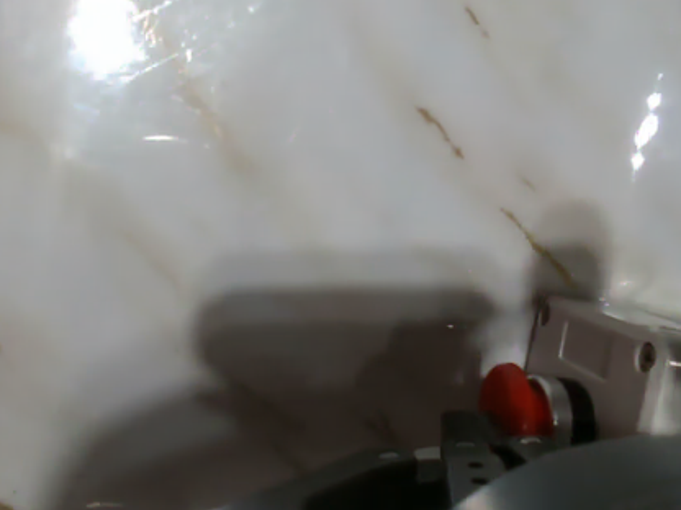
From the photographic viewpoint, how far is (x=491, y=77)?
0.783 ft

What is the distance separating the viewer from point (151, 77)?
0.219m

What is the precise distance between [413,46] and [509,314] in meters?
0.094

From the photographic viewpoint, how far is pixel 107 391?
227 millimetres

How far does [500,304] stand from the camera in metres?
0.249

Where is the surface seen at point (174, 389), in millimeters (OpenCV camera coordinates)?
(-52, 42, 231)

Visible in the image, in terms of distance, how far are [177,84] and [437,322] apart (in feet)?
0.367

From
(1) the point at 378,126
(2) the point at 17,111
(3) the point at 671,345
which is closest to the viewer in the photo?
(3) the point at 671,345

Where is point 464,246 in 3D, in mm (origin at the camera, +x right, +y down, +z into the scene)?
(41, -3, 244)

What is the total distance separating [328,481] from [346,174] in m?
0.129

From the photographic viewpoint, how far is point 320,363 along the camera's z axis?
9.42 inches

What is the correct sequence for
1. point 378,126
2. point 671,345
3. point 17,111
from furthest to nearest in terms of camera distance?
point 378,126 > point 17,111 > point 671,345

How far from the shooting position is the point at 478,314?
248 mm

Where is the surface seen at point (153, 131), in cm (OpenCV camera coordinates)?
(-5.6, -3.7, 22.1)

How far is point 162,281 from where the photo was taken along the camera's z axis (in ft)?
0.744

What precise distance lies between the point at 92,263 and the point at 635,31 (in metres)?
0.190

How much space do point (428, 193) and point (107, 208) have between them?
0.327 feet

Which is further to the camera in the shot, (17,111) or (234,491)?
(234,491)

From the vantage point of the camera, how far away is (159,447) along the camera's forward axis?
233 mm

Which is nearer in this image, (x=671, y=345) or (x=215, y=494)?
(x=671, y=345)

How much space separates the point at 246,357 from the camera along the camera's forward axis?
234 mm

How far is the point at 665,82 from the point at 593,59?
0.091 feet

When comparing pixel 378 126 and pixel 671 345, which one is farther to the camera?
pixel 378 126
